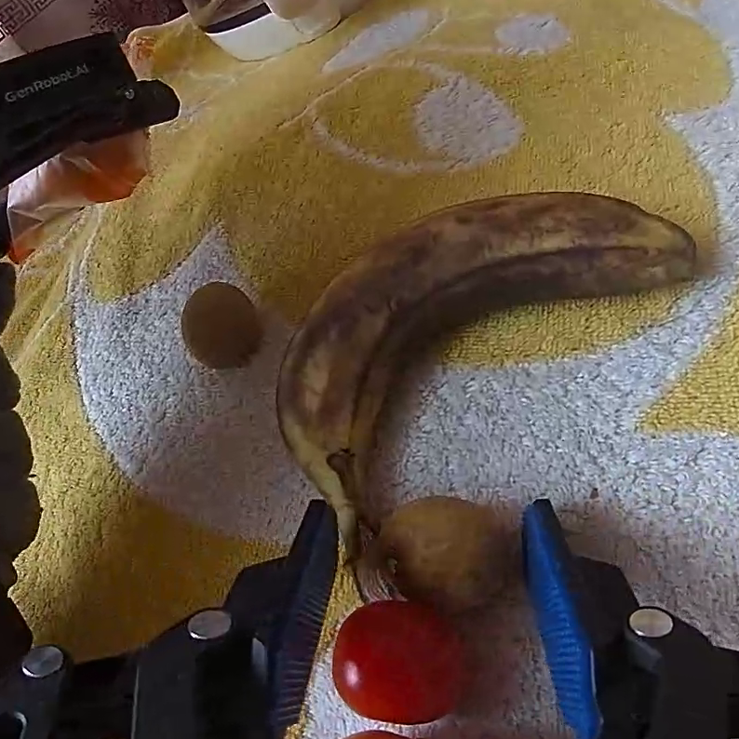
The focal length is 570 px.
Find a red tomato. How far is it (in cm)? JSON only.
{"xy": [399, 663], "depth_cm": 9.8}
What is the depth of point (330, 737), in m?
0.115
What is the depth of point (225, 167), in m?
0.256
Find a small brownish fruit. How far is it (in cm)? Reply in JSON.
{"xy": [446, 551], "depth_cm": 10.9}
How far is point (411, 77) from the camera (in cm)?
23.2
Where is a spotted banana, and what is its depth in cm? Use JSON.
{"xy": [460, 295], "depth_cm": 14.6}
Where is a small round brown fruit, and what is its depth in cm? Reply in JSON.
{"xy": [220, 325], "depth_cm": 17.6}
